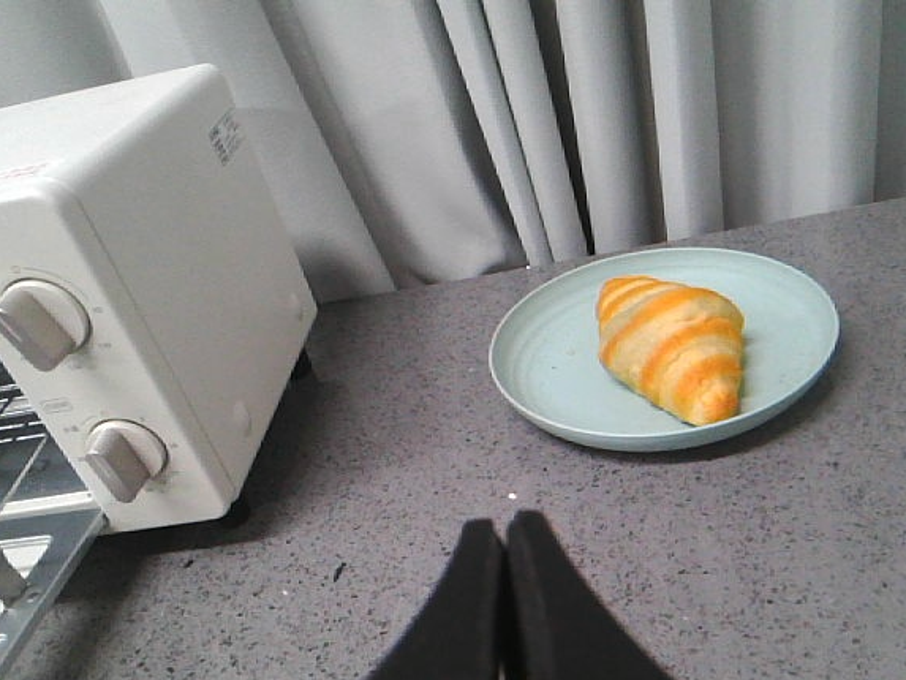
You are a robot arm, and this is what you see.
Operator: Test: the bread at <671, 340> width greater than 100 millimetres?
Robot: no
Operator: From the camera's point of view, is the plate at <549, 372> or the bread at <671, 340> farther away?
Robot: the plate
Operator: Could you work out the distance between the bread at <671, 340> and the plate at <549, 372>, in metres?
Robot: approximately 0.094 metres
